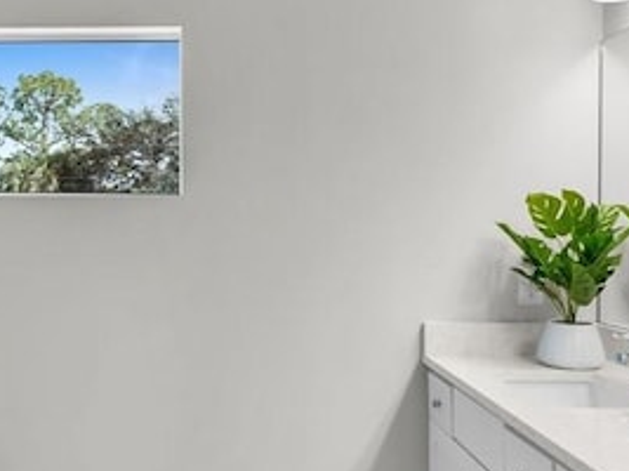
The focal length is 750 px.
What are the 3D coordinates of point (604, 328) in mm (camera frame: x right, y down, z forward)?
(906, 297, 2547)

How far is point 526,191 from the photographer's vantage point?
2.62 metres

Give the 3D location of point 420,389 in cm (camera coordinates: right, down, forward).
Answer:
(34, 52, 259)

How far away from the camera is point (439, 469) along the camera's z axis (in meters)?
2.46

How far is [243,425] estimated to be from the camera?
8.29ft

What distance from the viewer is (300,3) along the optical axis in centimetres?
253

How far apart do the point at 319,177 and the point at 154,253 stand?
2.00 ft

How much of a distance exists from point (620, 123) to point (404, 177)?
69 centimetres

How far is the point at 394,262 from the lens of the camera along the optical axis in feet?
8.43

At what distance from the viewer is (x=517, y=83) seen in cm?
260

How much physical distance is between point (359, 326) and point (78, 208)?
3.36 feet

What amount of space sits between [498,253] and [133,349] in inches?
50.0

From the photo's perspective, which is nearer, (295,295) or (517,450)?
(517,450)

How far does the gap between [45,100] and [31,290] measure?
0.70 meters

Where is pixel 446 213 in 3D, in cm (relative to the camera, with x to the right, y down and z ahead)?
(43, -7, 259)

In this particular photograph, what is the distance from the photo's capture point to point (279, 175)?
2523 millimetres

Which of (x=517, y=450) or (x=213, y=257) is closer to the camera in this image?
(x=517, y=450)

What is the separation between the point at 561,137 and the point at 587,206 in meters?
0.24

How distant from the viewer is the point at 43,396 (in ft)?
8.03

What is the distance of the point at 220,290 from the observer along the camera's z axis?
8.25ft
